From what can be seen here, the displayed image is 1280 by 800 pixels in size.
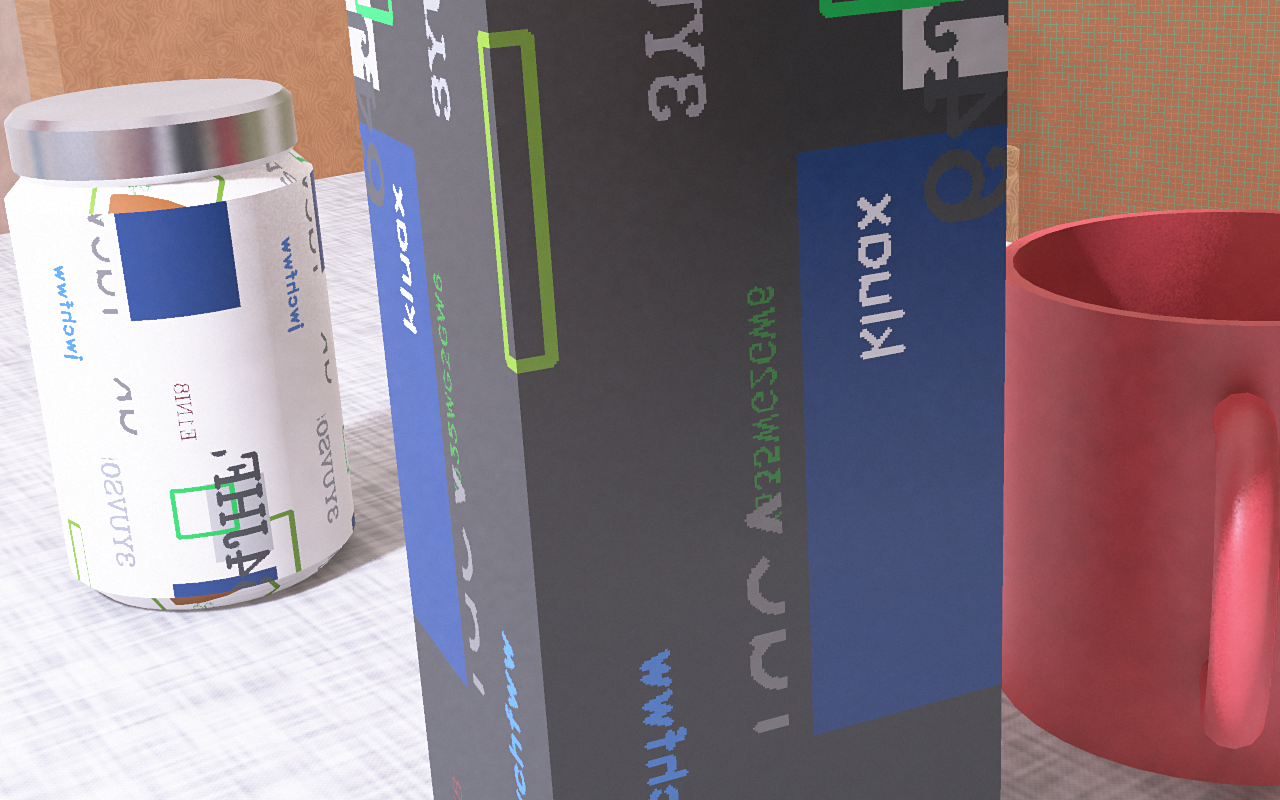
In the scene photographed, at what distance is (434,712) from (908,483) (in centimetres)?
9.8

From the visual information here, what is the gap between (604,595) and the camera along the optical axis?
226 millimetres

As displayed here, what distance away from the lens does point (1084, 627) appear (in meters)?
0.324

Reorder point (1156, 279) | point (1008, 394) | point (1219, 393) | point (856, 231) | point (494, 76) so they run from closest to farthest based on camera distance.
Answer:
point (494, 76) → point (856, 231) → point (1219, 393) → point (1008, 394) → point (1156, 279)

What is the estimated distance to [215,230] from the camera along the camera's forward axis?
0.387m

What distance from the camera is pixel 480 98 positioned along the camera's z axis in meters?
0.207

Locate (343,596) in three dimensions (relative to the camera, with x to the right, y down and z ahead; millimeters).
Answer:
(-73, 48, 420)

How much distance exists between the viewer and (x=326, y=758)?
0.346 m

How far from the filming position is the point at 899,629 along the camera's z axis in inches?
9.73

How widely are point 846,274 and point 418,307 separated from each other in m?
0.065

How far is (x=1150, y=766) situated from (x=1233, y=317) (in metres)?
0.107

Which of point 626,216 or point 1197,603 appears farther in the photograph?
point 1197,603

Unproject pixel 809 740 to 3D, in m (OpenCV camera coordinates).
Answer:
(0.024, 0.049, 0.246)

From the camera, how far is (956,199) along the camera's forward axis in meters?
0.231

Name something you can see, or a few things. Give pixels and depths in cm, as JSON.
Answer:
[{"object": "mug", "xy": [1146, 490], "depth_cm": 30.6}]

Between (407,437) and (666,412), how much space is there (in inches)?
2.59

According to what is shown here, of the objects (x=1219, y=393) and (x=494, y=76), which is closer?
(x=494, y=76)

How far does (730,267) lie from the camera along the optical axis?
220 millimetres
